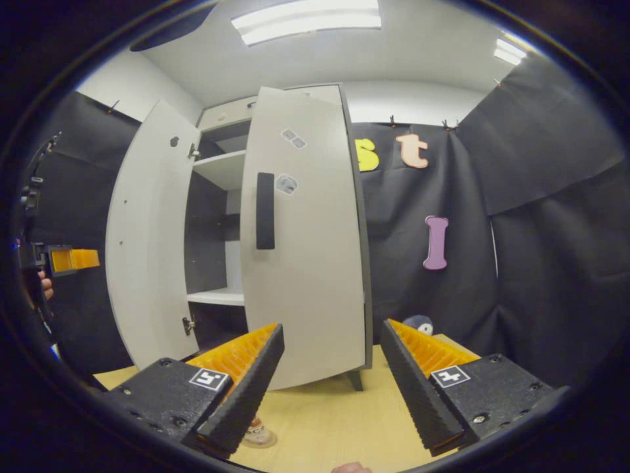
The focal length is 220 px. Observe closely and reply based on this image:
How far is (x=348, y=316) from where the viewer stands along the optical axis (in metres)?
0.441

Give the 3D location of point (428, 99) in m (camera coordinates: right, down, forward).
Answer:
(0.826, -1.175, 1.075)

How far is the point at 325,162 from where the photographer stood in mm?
472

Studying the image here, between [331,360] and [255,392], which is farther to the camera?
[331,360]

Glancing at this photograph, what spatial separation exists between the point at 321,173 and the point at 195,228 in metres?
0.448

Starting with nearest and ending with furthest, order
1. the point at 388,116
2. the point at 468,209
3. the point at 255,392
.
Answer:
the point at 255,392 < the point at 468,209 < the point at 388,116

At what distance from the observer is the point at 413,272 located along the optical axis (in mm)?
931

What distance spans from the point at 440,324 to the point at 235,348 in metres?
1.128

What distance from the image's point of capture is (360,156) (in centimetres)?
105.7

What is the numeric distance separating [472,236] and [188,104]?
1.422 m

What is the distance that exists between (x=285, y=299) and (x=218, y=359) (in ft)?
1.023

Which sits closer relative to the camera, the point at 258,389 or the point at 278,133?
the point at 258,389

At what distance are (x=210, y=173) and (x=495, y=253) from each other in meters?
1.353

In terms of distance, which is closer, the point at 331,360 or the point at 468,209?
the point at 331,360

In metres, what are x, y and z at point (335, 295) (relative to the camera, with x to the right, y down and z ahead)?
(0.043, 0.146, 0.437)

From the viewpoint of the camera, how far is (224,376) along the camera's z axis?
0.067 metres

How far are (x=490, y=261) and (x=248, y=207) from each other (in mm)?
1147

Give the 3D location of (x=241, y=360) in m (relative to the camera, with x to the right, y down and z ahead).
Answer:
(-0.041, 0.076, 0.090)

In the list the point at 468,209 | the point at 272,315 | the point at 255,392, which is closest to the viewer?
the point at 255,392

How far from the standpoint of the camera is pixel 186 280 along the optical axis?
540 millimetres

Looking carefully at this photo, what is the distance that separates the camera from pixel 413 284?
92.8cm

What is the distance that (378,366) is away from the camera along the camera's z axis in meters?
0.621

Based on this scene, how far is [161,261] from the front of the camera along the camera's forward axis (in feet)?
1.421
